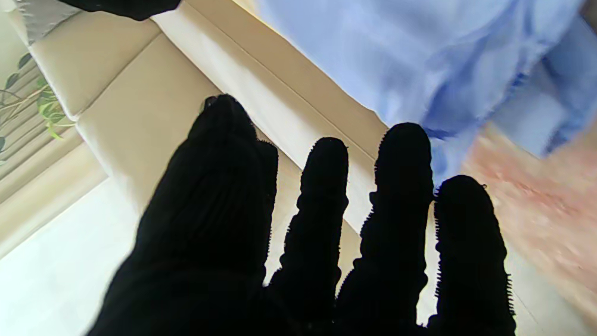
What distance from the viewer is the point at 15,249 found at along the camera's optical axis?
0.456 meters

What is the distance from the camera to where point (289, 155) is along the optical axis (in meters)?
0.466

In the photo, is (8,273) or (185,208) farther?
(8,273)

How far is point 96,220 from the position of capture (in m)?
0.462

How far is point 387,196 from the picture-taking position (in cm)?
10.9

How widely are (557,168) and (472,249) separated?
0.201 meters

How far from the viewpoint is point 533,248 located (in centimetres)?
34.8

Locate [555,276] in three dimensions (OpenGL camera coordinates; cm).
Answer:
(25.4, -10.7, -34.7)

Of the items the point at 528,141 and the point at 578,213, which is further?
the point at 578,213

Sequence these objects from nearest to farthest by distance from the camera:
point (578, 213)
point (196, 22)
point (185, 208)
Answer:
point (185, 208), point (578, 213), point (196, 22)

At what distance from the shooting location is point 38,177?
0.491m

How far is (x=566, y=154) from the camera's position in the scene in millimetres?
237

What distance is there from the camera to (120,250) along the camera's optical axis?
0.445 metres

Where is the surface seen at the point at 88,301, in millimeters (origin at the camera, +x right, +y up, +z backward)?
(-291, -185, -429)

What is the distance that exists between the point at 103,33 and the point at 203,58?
0.751 ft

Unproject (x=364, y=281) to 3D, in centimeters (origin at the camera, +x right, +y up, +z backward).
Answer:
(2.0, -3.4, -10.2)

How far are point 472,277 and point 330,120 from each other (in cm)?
39.0

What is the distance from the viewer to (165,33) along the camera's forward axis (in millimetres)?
557

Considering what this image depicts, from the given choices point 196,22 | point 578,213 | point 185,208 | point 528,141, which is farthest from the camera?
point 196,22

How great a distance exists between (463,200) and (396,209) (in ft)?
0.075

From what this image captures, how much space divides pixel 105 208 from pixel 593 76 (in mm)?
537

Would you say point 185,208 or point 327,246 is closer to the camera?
point 185,208

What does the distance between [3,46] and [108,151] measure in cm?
37.4
